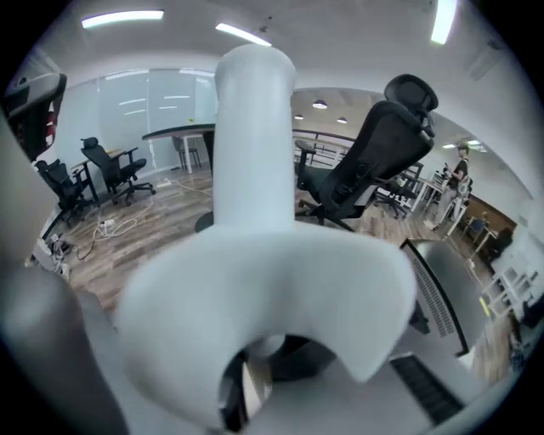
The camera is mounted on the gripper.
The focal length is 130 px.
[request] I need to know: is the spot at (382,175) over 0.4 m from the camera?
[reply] Yes
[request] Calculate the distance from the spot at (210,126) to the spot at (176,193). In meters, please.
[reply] About 1.472 m
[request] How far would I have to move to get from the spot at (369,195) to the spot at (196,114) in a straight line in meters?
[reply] About 3.622 m
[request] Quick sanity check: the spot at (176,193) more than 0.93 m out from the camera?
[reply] Yes
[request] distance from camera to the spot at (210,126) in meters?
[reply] About 0.347 m
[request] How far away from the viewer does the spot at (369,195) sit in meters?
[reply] About 0.625 m
